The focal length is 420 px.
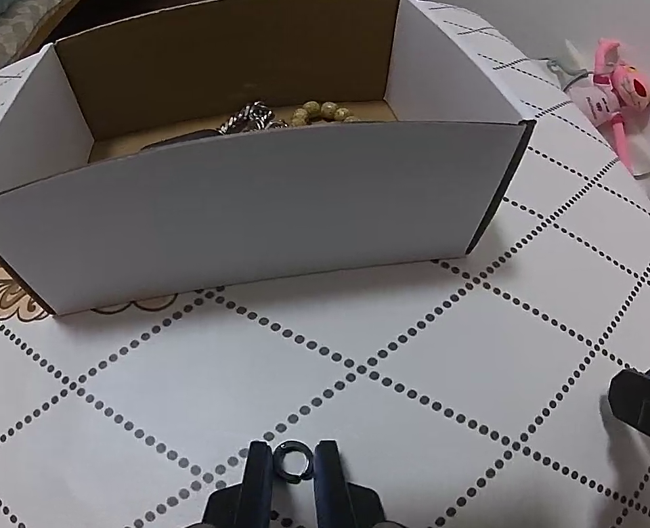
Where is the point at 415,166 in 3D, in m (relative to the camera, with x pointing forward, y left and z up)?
(0.123, -0.028, 0.030)

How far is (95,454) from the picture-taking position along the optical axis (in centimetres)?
11.7

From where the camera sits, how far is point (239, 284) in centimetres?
15.9

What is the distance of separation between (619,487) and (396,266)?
0.132 meters

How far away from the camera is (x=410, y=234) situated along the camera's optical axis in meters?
0.153

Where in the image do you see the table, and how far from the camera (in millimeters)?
[165,400], 131 millimeters

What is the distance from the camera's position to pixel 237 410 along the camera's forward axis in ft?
0.429

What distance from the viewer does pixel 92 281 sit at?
0.135 meters

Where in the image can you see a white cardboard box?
(246, 217)

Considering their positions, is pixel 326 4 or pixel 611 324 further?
pixel 326 4

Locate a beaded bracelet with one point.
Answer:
(321, 114)

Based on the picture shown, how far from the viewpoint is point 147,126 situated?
21.3 cm

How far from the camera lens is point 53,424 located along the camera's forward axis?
0.398 feet

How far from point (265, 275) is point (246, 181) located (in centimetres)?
5.0

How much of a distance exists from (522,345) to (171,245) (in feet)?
0.447

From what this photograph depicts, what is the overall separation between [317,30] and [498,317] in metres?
0.163

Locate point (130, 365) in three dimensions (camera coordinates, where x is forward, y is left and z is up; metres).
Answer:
(0.137, 0.072, -0.035)

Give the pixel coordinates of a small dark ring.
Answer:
[294,459]

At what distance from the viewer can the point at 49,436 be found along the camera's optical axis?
118 mm

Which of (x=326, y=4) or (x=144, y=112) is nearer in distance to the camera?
(x=326, y=4)

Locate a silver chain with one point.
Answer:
(248, 119)

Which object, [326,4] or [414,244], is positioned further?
[326,4]
